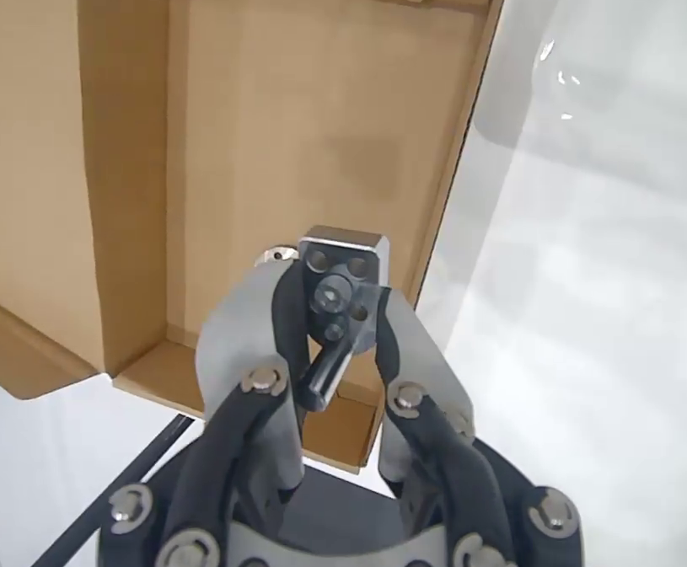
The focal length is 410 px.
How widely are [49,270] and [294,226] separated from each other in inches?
7.35

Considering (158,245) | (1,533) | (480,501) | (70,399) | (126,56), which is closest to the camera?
(480,501)

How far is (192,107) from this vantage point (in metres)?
0.27

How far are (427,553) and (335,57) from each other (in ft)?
0.84

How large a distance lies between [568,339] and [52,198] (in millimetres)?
365

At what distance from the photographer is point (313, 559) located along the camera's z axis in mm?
60

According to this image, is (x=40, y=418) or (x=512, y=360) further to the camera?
(x=40, y=418)

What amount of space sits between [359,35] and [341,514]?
0.65 metres

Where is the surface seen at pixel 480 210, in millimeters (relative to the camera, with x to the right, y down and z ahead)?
(87, -46, 263)

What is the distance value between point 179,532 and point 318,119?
247mm

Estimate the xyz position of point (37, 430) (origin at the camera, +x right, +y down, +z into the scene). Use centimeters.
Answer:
(-107.4, 51.4, 129.0)

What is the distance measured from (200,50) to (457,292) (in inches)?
9.28

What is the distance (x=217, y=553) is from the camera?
5.8 cm

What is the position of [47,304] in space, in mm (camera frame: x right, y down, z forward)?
(-229, 16, 291)

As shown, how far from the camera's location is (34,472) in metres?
1.40

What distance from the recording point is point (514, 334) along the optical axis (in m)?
0.29

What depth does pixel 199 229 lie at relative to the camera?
0.996 feet

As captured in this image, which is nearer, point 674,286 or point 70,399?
point 674,286

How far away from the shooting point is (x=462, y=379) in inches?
12.20

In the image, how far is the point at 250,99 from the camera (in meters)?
0.26

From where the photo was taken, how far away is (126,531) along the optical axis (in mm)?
65

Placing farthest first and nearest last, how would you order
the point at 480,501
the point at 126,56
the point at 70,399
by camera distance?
the point at 70,399 → the point at 126,56 → the point at 480,501
